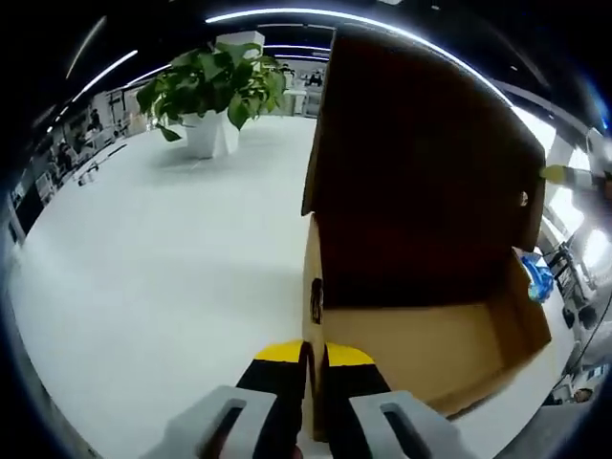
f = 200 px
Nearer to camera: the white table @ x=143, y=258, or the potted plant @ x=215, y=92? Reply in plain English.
Of the two, the white table @ x=143, y=258 and the potted plant @ x=215, y=92, the one nearest the camera is the white table.
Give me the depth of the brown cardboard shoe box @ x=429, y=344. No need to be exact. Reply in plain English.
The scene depth at the brown cardboard shoe box @ x=429, y=344 is 17 cm.
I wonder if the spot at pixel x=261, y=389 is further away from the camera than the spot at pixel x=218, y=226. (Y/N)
N
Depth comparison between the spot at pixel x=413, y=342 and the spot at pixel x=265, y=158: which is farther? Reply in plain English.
Between the spot at pixel x=413, y=342 and the spot at pixel x=265, y=158, the more distant from the lens is the spot at pixel x=265, y=158.
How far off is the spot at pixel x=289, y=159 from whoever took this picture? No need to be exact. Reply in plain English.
From where the picture was taken, the spot at pixel x=289, y=159 is about 43 cm away.
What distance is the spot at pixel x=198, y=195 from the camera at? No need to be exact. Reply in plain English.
Measured from the camera, the spot at pixel x=198, y=195 is 30 cm away.
